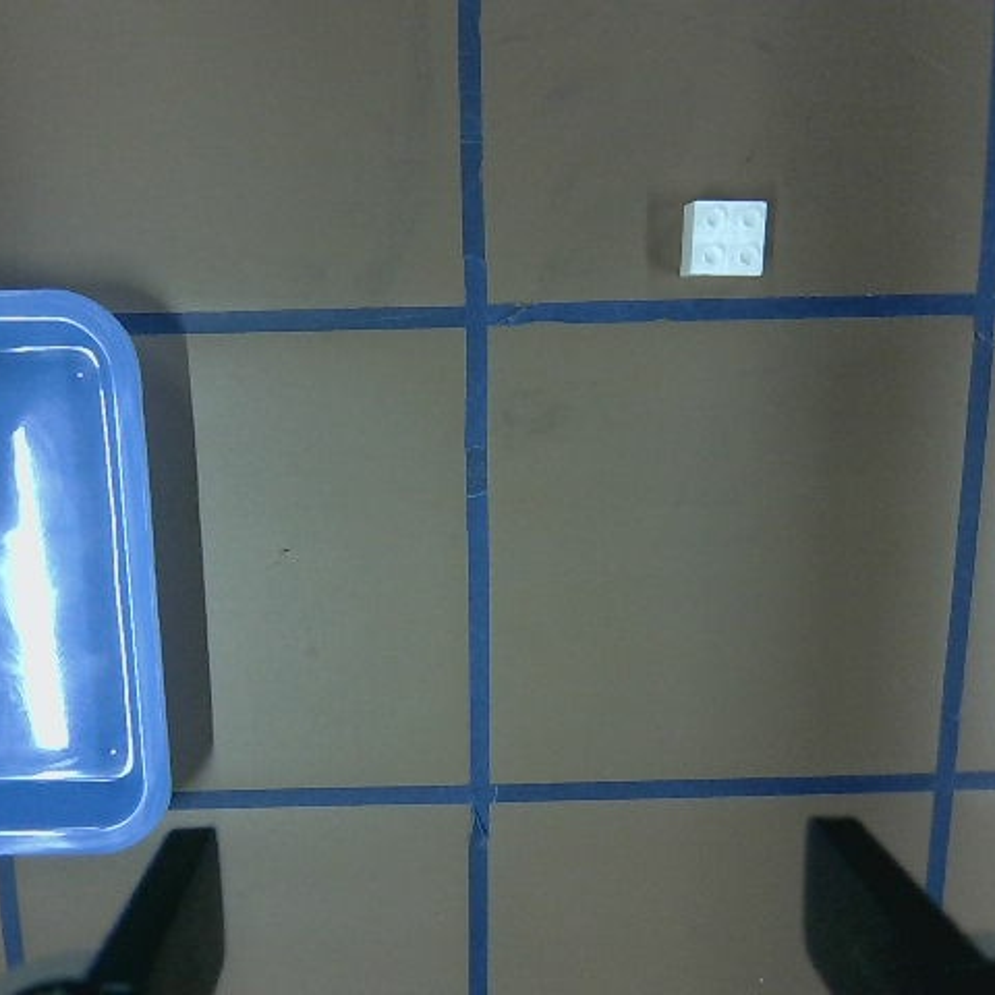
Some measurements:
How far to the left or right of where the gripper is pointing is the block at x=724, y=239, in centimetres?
right 11.4 centimetres
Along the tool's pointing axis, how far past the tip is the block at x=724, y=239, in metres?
0.280 metres
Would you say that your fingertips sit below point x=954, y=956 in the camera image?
no
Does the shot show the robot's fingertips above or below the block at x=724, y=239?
below
